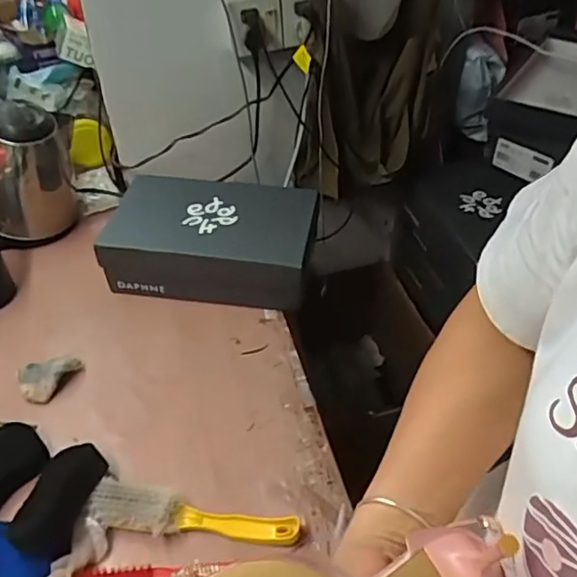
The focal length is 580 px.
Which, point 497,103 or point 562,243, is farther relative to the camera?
point 497,103

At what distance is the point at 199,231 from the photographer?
2.725 feet

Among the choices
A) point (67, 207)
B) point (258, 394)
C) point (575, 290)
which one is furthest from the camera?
point (67, 207)

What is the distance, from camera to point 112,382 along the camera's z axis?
772 mm

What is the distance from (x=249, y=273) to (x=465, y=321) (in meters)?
0.425

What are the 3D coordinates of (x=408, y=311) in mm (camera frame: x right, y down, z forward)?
(261, 50, 1263)

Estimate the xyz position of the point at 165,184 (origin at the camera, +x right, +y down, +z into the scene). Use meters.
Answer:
(-0.193, -0.162, 0.905)

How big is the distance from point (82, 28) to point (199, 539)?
941 millimetres

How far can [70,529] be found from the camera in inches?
23.47

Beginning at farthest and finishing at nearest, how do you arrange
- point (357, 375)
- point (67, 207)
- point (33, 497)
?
point (357, 375)
point (67, 207)
point (33, 497)

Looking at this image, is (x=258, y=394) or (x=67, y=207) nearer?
(x=258, y=394)

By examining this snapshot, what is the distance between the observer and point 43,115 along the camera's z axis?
0.835m

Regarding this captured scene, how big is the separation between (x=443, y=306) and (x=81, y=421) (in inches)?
28.91

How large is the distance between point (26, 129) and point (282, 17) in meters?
0.443

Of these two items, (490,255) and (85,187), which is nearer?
(490,255)

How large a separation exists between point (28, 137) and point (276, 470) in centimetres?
57.5

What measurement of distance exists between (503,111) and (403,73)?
22.0cm

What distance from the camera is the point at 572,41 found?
1083 millimetres

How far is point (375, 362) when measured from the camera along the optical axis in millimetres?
1579

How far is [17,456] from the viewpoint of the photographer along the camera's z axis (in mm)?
682

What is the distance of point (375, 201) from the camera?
1.204 metres

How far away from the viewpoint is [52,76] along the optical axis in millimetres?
1168

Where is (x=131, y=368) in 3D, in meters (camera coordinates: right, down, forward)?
(-0.214, 0.109, 0.789)
